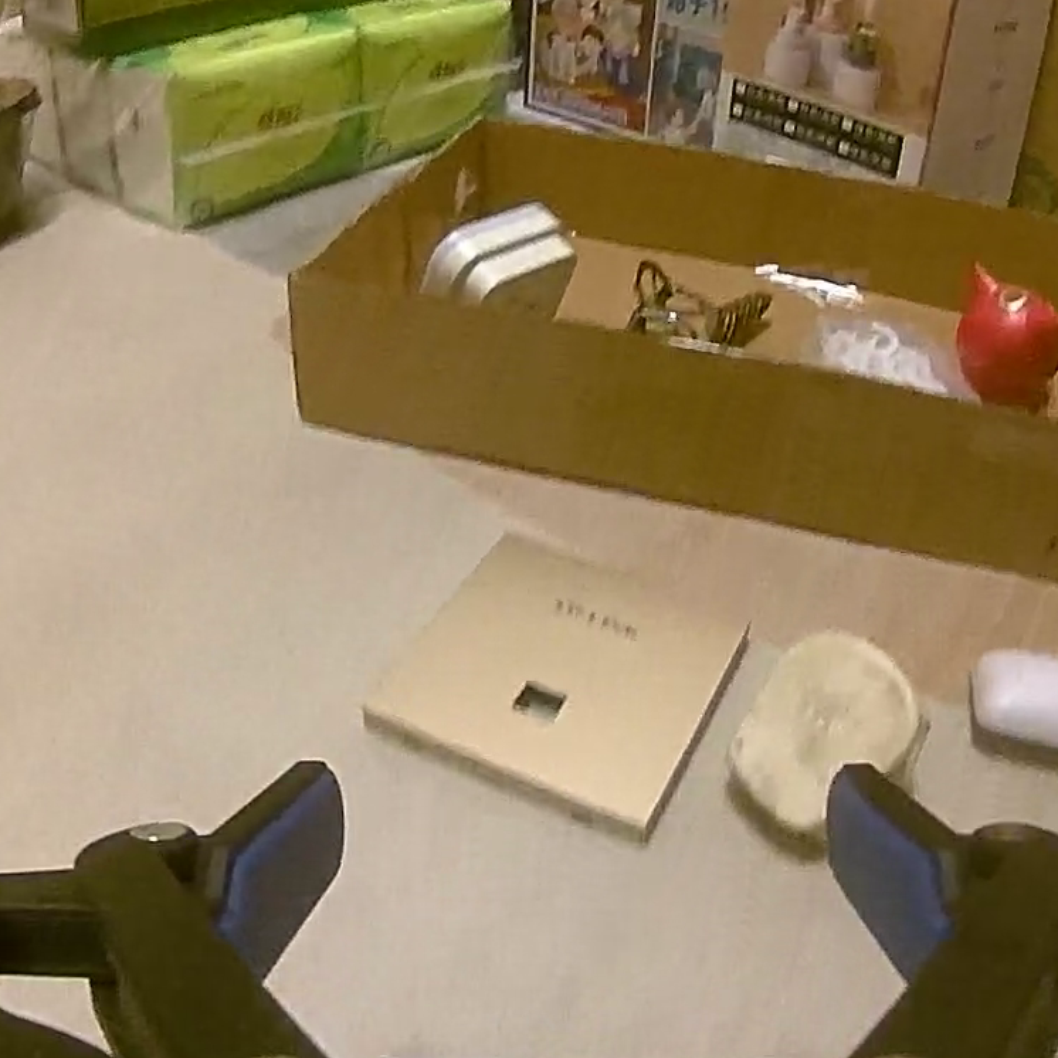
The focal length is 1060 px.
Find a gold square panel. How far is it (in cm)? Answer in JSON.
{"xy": [555, 684], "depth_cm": 29.6}
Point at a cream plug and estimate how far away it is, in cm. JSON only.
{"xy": [824, 726], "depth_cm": 26.0}
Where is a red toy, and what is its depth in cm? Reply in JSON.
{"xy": [1011, 332], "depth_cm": 38.9}
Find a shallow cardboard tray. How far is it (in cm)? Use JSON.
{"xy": [732, 436], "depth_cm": 35.4}
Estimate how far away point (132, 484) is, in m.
0.364
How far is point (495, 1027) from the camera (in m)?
0.222
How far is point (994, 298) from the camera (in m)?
0.396
